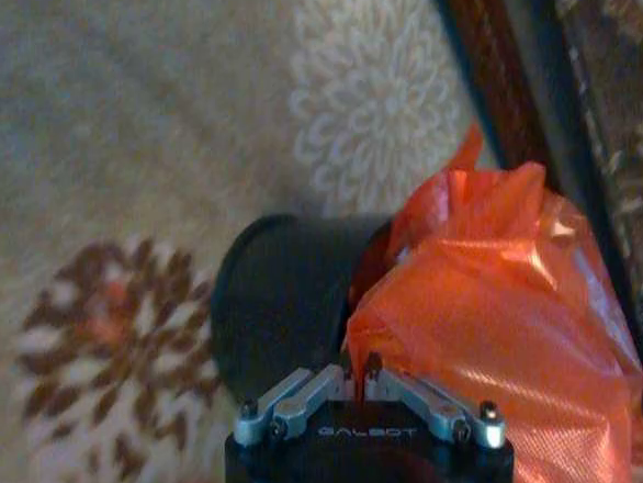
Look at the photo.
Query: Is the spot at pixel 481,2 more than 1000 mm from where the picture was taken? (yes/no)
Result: No.
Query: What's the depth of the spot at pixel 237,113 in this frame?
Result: Approx. 495 mm.
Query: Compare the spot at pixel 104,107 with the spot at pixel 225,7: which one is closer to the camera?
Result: The spot at pixel 104,107.
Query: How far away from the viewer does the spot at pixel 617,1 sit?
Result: Approx. 438 mm.
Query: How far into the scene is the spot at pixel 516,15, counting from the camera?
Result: Approx. 602 mm.
